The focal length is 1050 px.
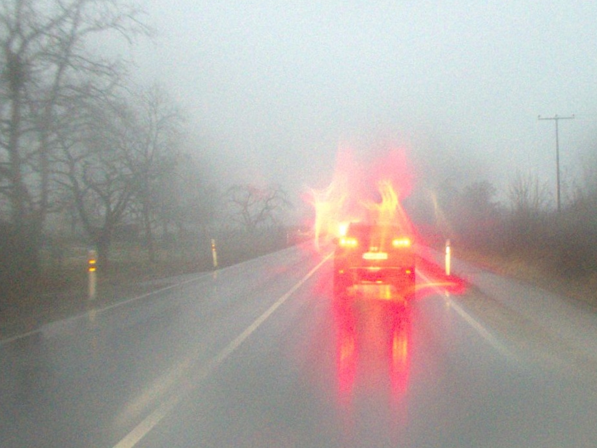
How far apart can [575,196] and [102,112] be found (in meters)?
14.9

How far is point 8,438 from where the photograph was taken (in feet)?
25.8

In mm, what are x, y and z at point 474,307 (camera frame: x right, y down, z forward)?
(3417, 1532, 20144)

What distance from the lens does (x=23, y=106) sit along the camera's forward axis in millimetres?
29722

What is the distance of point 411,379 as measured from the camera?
21.1m

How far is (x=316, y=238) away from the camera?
21.4m

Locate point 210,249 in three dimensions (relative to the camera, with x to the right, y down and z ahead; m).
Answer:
(-3.48, 0.99, 42.45)

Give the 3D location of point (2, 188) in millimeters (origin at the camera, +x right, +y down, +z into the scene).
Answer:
(-7386, -851, 27187)

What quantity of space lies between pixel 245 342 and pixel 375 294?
744 cm

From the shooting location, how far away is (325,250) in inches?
845

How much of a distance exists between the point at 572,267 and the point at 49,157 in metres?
15.6

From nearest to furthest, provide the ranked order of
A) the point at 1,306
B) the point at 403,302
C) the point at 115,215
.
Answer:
1. the point at 403,302
2. the point at 1,306
3. the point at 115,215

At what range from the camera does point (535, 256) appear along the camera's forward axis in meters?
39.8

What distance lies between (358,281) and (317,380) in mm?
11339

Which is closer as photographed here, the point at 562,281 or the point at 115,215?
the point at 562,281

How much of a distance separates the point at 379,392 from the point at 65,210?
39.5 ft

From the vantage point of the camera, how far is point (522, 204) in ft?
143

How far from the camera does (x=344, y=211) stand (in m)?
21.3

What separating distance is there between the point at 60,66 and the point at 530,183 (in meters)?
22.7

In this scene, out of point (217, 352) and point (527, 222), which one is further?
point (527, 222)

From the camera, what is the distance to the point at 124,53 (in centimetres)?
2794

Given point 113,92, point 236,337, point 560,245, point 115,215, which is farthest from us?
point 115,215
